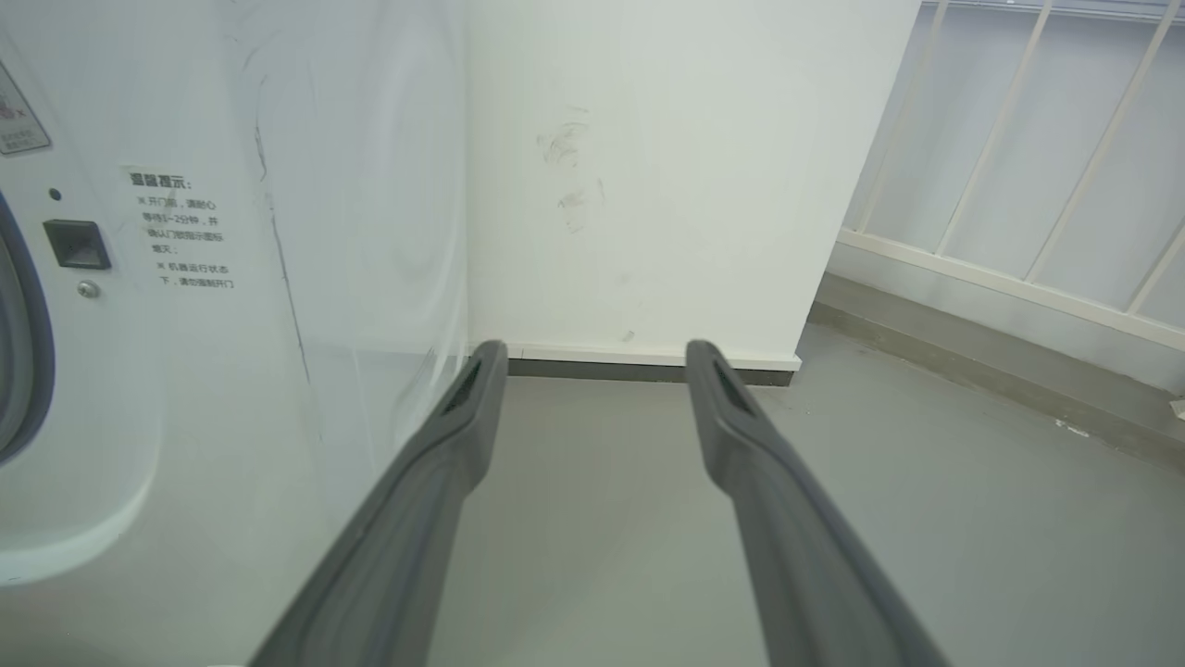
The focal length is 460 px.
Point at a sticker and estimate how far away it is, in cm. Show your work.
Position in the image: (174, 209)
Opposite edges: (156, 169), (210, 292)
Size in the image = sqrt((210 - 156)^2 + (292 - 169)^2) = 134 px
Real size ≈ 5.1 cm
Distance = focal length * real size / size in the image = 460 * 5.1 / 134 = 17.5 cm
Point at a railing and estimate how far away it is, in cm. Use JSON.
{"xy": [1010, 283], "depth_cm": 119.6}
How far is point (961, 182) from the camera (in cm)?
121.9
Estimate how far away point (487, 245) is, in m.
0.846
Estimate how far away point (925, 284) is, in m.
1.351
